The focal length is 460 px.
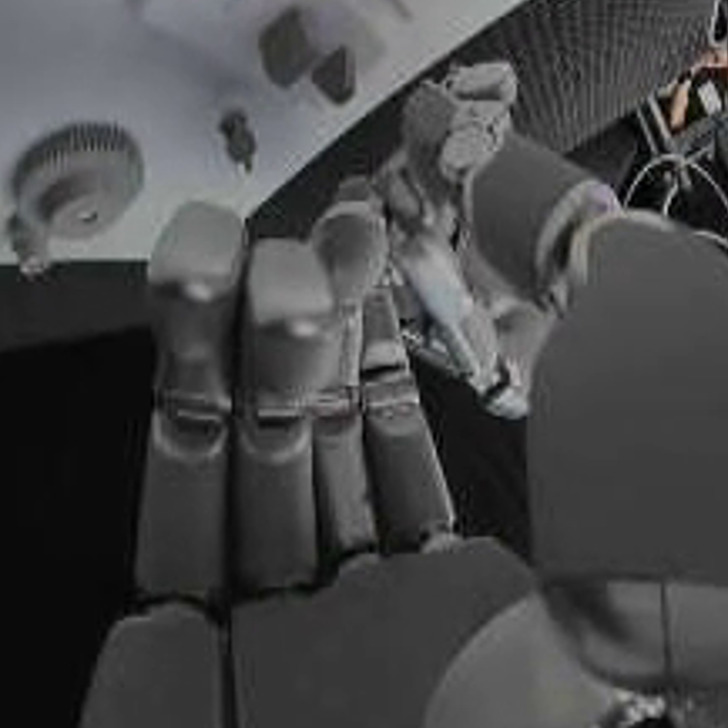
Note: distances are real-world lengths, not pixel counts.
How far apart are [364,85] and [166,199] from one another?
130 millimetres

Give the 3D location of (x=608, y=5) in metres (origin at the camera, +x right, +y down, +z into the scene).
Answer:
(0.177, -0.215, 0.259)

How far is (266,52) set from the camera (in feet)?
0.539

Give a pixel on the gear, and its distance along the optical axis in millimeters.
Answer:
[72,176], 171 millimeters

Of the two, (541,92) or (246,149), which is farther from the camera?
(541,92)

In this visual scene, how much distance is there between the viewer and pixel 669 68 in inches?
17.16

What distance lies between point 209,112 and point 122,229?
9.7cm

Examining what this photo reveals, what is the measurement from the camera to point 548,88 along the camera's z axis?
1.217 ft

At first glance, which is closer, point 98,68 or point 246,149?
point 98,68

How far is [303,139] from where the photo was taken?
0.274m

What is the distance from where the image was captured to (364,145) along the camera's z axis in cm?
32.5

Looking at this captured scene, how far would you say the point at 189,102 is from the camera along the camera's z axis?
189mm

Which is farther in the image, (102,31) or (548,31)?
(548,31)

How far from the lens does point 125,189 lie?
0.646ft

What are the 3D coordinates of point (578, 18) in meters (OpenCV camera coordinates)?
(0.152, -0.203, 0.265)

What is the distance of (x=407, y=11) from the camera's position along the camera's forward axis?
0.193m

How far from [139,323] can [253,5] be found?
341mm
